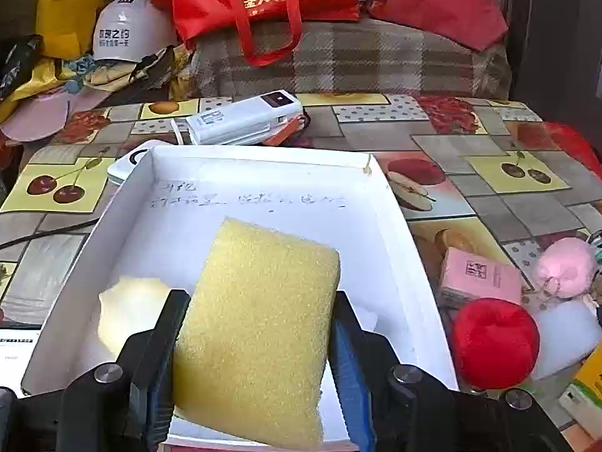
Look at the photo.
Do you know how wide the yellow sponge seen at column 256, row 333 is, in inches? approx. 1.5 in
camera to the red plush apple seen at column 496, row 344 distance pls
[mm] approx. 192 mm
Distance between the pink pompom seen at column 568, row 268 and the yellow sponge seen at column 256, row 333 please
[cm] approx. 31.1 cm
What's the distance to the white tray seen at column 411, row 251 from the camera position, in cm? approx. 27.7 cm
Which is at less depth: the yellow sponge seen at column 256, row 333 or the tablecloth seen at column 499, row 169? the yellow sponge
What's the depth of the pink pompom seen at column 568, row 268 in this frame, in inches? approx. 9.8 in
